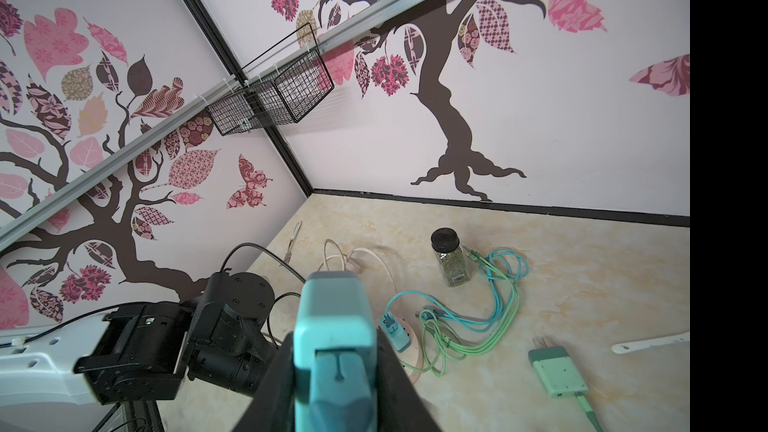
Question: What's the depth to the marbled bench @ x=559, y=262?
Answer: around 0.398 m

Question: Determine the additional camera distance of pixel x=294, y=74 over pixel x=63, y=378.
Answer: around 0.415 m

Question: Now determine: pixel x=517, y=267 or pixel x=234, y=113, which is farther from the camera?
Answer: pixel x=234, y=113

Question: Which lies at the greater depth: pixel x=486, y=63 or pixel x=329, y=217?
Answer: pixel x=329, y=217

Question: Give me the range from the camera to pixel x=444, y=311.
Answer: around 0.426 m

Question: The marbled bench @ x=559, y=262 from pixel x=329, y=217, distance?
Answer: around 0.554 m

